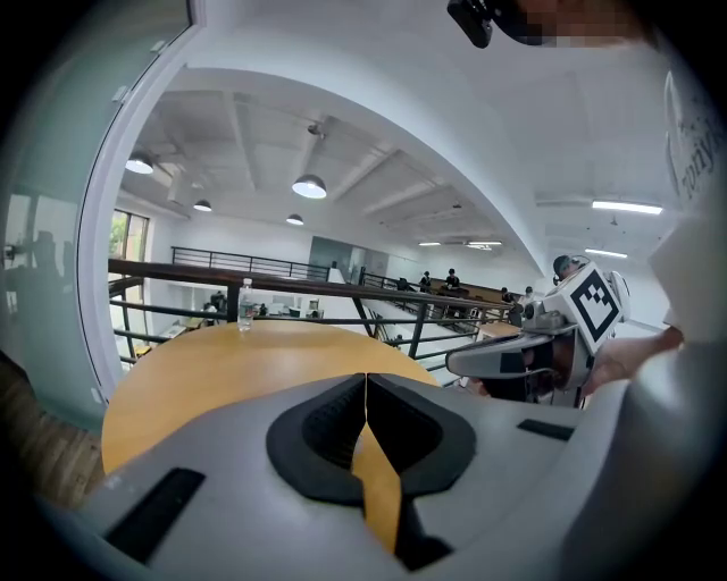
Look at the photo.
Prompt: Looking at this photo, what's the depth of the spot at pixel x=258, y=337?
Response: approx. 0.700 m

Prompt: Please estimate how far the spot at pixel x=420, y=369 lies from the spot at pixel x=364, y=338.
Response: approx. 0.392 m

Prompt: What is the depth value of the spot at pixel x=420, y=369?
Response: approx. 0.754 m

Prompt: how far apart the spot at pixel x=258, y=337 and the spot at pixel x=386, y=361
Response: approx. 0.610 m

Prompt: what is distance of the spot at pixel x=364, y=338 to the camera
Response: approx. 1.026 m

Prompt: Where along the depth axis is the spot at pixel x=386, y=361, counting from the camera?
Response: approx. 0.778 m

